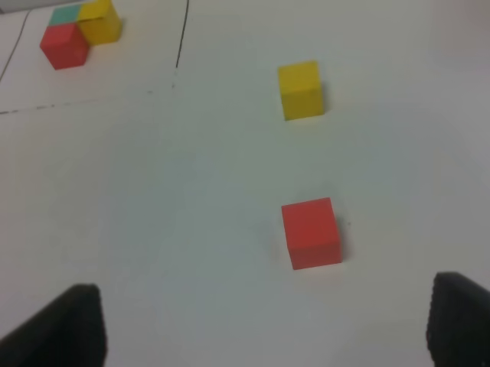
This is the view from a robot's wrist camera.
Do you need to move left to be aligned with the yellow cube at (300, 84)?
no
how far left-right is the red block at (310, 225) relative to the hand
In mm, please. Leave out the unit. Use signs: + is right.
55
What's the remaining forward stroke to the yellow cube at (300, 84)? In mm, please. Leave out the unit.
359
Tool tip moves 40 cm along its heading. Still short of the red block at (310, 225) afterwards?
no
